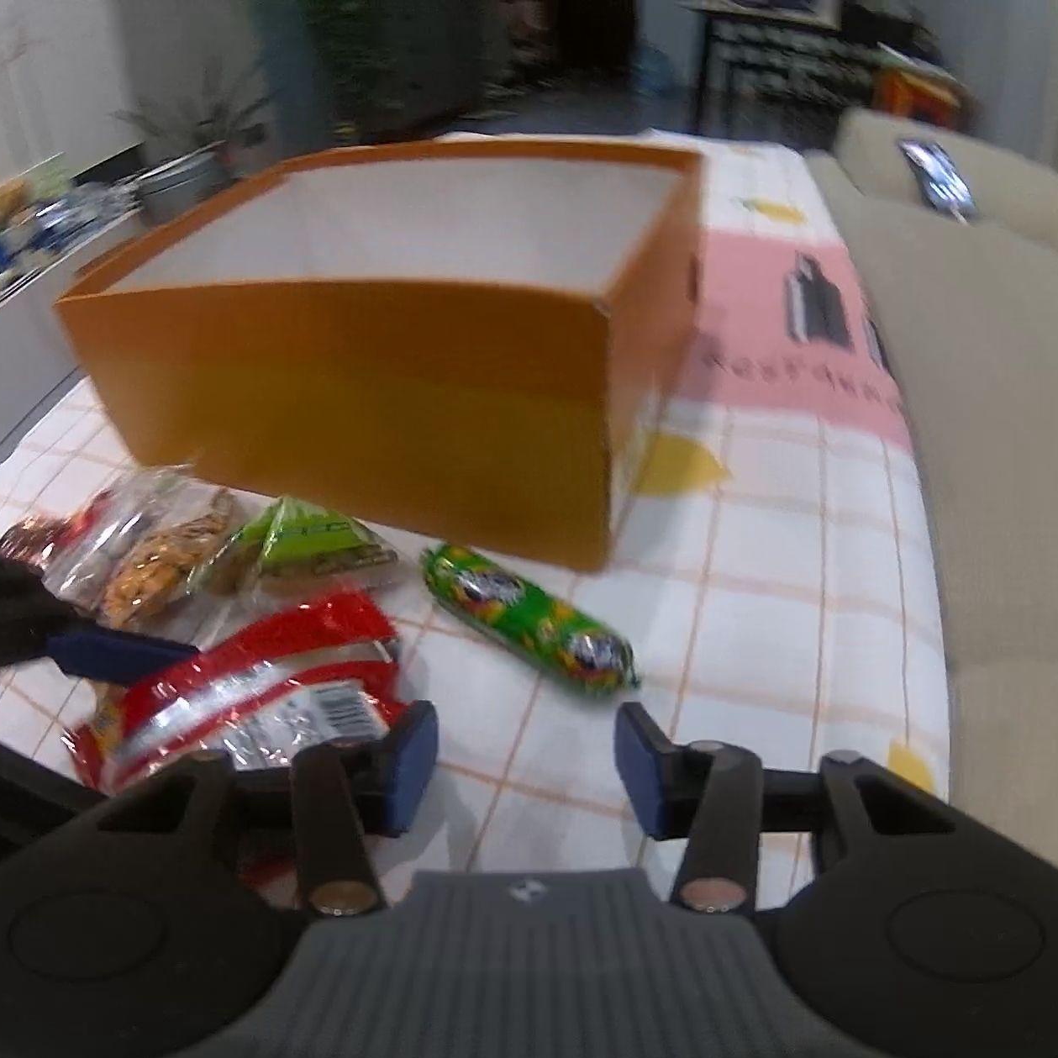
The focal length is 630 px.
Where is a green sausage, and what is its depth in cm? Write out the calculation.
Position in the image: (531, 621)
Opposite edges: (420, 559), (636, 683)
Apparent size = √((636 - 420)² + (683 - 559)²) = 249 px
Actual size ≈ 8.8 cm
Distance = focal length · actual size / apparent size = 630 · 8.8 / 249 = 22.3 cm
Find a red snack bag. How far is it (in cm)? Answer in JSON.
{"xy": [254, 699], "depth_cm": 16.2}
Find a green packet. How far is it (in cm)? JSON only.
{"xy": [313, 546], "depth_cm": 20.9}
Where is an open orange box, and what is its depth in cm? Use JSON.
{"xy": [387, 402], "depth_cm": 20.8}
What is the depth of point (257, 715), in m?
0.158
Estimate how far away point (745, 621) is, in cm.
22.1
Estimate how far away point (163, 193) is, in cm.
129.0
